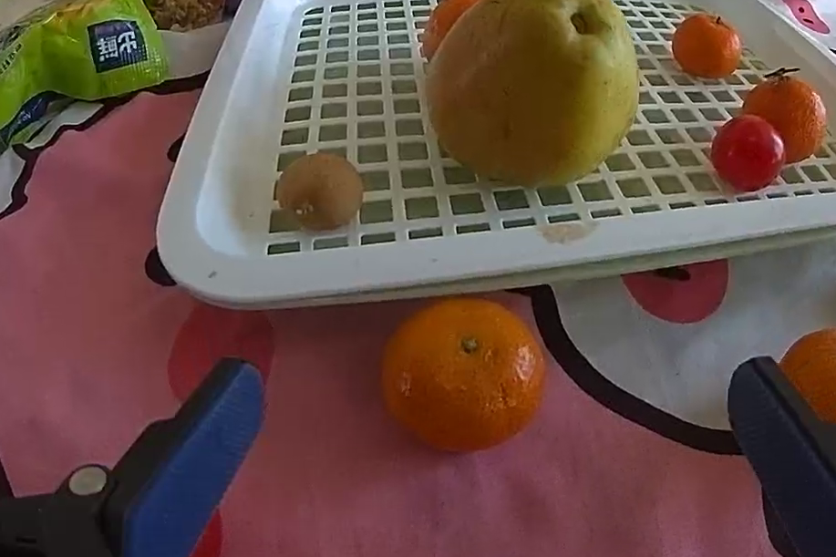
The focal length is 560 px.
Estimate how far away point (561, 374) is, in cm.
16.0
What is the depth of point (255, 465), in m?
0.128
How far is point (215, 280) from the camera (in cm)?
13.1
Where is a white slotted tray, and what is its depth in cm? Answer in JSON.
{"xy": [318, 67], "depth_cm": 25.5}
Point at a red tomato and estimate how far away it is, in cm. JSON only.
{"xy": [748, 153], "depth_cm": 19.6}
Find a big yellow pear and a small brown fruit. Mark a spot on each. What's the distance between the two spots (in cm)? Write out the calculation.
Big yellow pear: at (531, 79), depth ≈ 15.9 cm
Small brown fruit: at (318, 190), depth ≈ 16.6 cm
Gap in the image plane ≈ 7.2 cm
Depth gap = 16.6 - 15.9 = 0.7 cm
Straight-line distance = √(gap in the image plane² + depth gap²) = √(7.2² + 0.7²) = 7.2 cm
